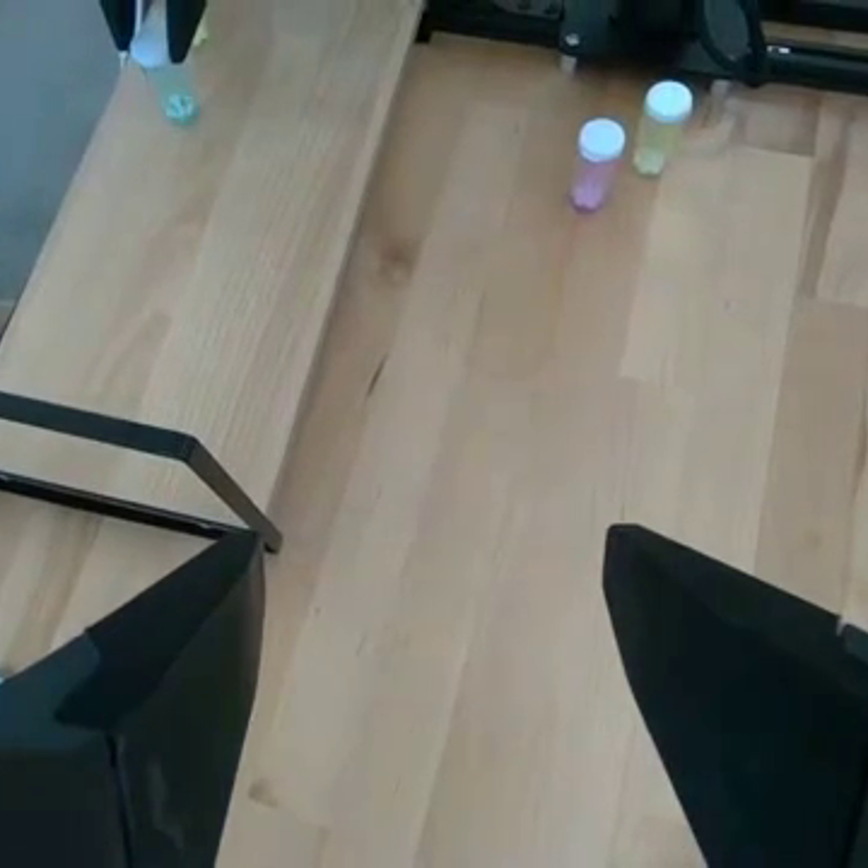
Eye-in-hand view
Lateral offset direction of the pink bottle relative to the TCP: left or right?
right
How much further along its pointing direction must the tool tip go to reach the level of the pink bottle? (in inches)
16.2
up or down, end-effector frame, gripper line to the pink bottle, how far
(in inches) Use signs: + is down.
-2.2
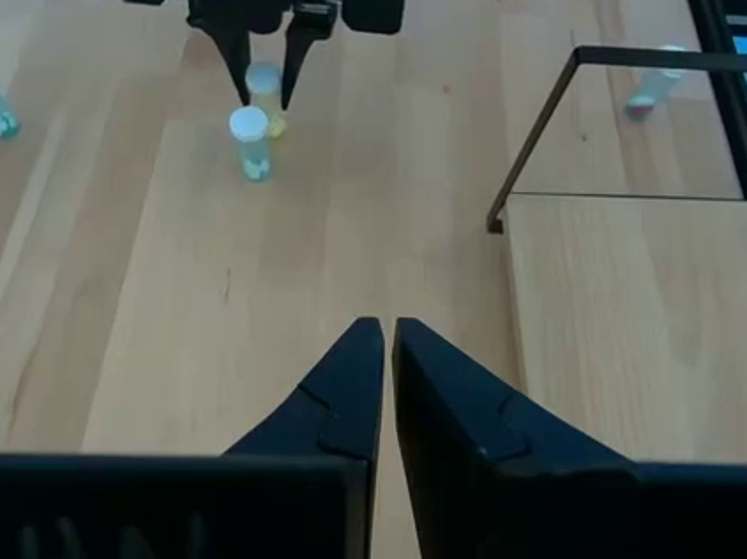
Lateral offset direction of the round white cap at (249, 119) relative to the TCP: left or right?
left
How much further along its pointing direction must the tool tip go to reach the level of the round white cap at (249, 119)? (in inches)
12.2
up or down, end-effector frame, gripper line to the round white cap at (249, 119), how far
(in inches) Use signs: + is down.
-0.1
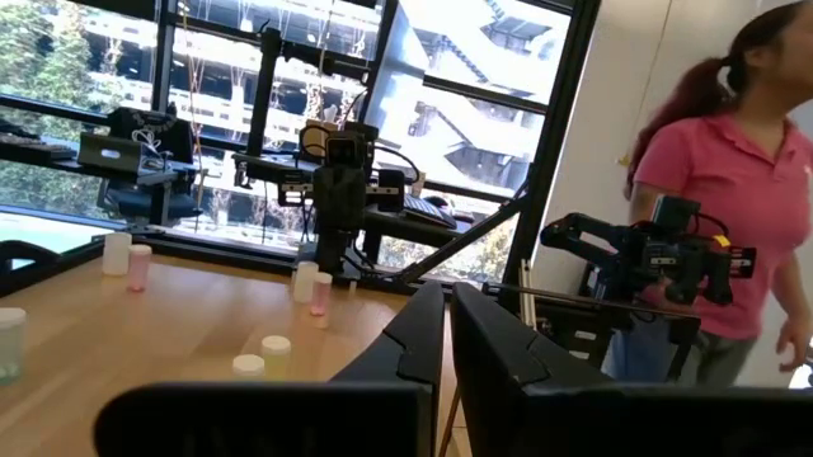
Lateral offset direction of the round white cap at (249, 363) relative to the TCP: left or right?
left
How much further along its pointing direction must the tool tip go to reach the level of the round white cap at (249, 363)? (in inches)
7.9
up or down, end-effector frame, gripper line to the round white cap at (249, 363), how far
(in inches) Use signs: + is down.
+6.9
